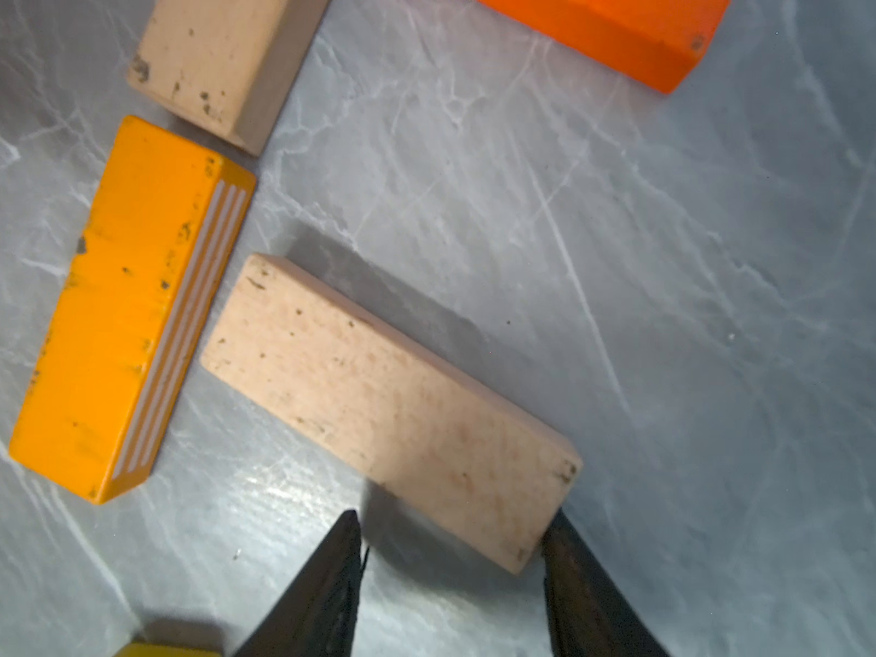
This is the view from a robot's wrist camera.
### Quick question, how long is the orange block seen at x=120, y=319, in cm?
8.6cm.

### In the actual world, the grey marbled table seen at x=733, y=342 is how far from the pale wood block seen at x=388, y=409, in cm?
8.8cm.

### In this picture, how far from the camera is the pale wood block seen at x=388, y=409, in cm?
8.5cm.

